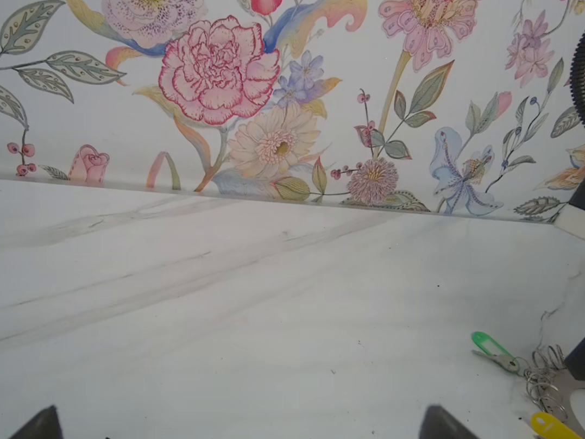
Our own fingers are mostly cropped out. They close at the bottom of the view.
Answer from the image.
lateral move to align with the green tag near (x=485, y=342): Right by 26.4 cm
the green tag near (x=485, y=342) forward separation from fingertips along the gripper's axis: 23.0 cm
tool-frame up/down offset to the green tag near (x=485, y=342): Down by 19.6 cm
